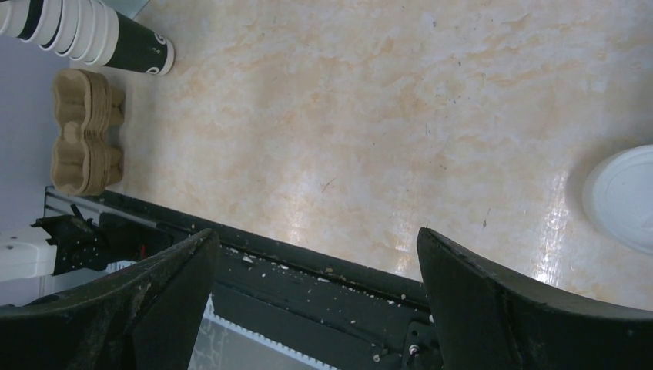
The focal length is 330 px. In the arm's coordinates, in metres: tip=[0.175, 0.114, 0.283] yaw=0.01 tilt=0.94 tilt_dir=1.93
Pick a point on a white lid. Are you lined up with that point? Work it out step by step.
White lid: at (617, 192)
Where the gripper would land, going straight down: (419, 203)
Error right in the picture ≈ 0.177 m
Error up in the picture ≈ 0.016 m
Picture right, in the arm's axes = (cos(yaw), sin(yaw)) = (cos(0.01), sin(0.01)) = (1.000, 0.010)
Picture up, in the arm's axes = (-sin(yaw), cos(yaw)) = (-0.010, 1.000)
Move = error right × picture right + error up × picture up = 0.177 × (1.000, 0.010) + 0.016 × (-0.010, 1.000) = (0.177, 0.018) m
New position = tip + move = (0.175, 0.114) + (0.177, 0.018) = (0.352, 0.132) m
Distance to move = √(0.177² + 0.018²) = 0.178 m
Lined up (within 0.02 m)? 0.178 ≥ 0.02, so no
